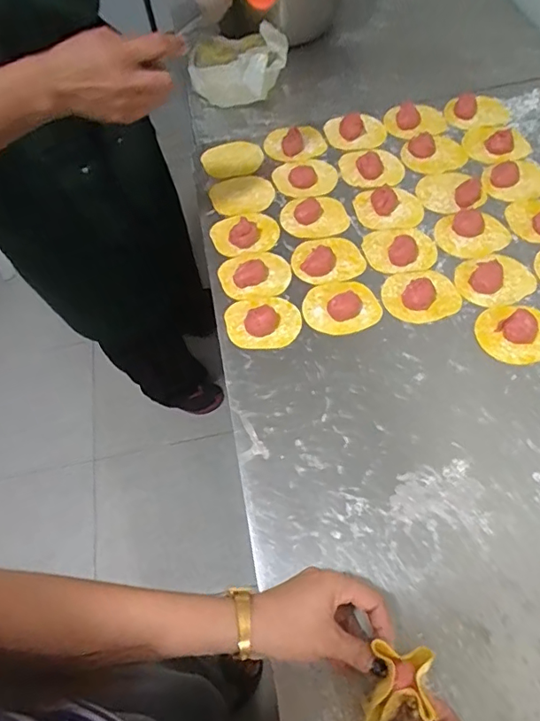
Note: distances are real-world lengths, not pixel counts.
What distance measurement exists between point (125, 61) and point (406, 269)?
371 millimetres

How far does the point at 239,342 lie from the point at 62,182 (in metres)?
0.414

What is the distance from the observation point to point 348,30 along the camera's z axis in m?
0.891

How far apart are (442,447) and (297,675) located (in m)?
0.244

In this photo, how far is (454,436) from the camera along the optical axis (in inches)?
20.41

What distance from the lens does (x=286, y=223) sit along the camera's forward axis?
2.217 feet

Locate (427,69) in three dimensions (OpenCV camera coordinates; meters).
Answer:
(0.283, -0.524, 0.931)

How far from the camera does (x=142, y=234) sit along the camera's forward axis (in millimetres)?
1017

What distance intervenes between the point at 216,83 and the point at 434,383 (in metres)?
0.546

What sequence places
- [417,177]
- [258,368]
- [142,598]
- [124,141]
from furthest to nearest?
[124,141]
[417,177]
[258,368]
[142,598]

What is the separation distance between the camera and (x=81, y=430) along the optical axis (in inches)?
64.84

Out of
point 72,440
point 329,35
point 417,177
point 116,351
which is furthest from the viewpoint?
point 72,440

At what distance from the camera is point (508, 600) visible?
438mm

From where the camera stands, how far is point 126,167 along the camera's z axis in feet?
2.704

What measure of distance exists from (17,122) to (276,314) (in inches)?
13.14

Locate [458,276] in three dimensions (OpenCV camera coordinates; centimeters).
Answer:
(22.4, -10.0, 61.5)

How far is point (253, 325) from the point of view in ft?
1.948

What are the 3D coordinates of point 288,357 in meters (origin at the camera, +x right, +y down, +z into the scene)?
(0.020, -0.003, 0.578)

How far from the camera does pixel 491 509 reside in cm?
47.9

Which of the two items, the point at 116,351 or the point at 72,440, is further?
the point at 72,440

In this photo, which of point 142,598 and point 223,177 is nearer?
point 142,598

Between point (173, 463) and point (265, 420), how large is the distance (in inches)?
35.29

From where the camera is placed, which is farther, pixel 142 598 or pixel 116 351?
pixel 116 351
